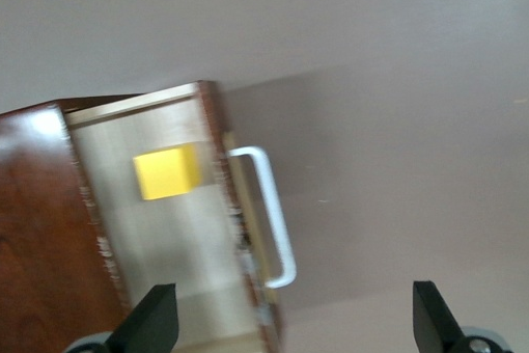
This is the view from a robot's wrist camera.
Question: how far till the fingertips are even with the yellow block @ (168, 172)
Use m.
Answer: about 0.268 metres

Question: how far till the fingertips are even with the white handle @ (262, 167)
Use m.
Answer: about 0.302 metres

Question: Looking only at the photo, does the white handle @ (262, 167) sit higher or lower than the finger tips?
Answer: higher

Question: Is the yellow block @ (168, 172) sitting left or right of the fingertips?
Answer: left

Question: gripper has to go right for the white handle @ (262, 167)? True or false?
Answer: false

